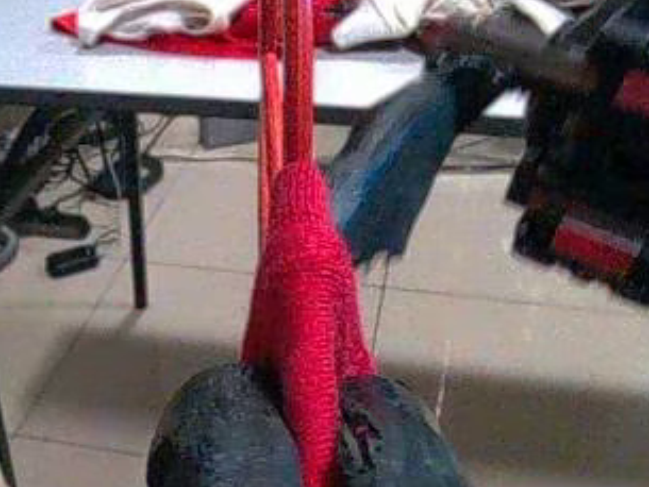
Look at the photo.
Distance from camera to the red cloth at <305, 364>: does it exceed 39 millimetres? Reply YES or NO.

YES

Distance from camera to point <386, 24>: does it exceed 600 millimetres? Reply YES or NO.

YES

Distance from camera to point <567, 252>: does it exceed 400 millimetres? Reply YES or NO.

NO

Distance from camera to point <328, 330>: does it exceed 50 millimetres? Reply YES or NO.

YES

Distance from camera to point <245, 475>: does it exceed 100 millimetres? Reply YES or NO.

NO

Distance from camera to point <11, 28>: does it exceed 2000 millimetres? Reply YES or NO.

NO

